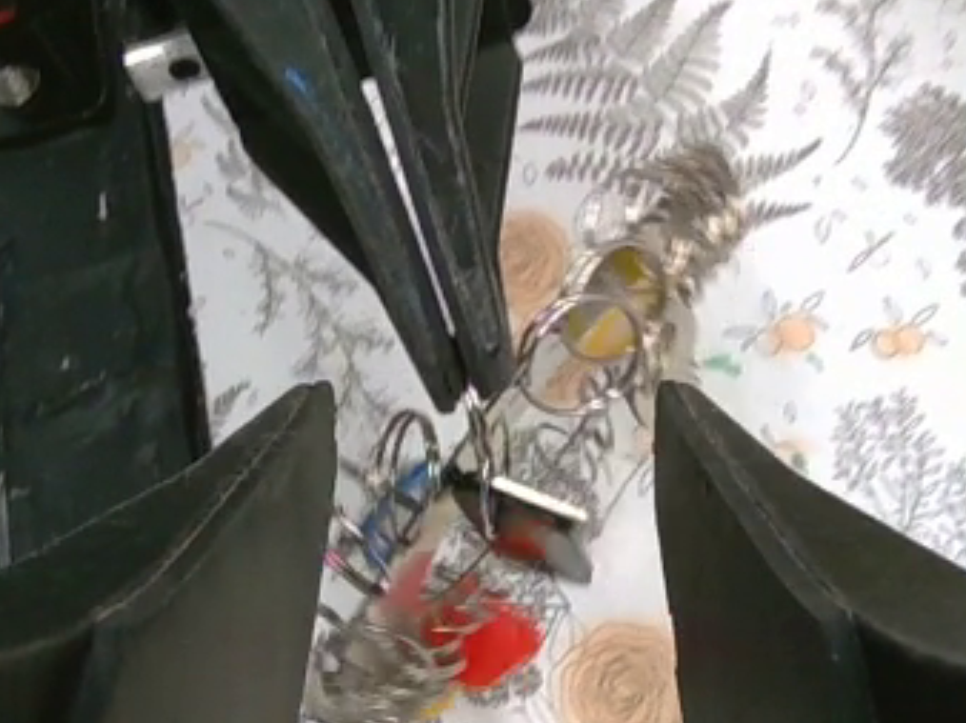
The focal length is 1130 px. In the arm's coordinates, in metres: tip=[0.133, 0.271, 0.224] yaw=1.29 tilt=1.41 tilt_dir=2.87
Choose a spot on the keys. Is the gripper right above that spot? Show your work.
Keys: pixel (438, 632)
Going straight down, the gripper lands at: (553, 689)
Gap right in the image ≈ -0.032 m
Gap up in the image ≈ 0.015 m
Image right, in the arm's axes = (cos(yaw), sin(yaw)) = (cos(1.29), sin(1.29)) = (0.277, 0.961)
Image up, in the arm's axes = (-sin(yaw), cos(yaw)) = (-0.961, 0.277)
Move = gap right × image right + gap up × image up = -0.032 × (0.277, 0.961) + 0.015 × (-0.961, 0.277) = (-0.023, -0.027) m
Goal = tip + move = (0.133, 0.271) + (-0.023, -0.027) = (0.110, 0.244) m
Length of the move = √((-0.023)² + (-0.027)²) = 0.035 m
Lined up (within 0.02 m)? 0.035 ≥ 0.02, so no
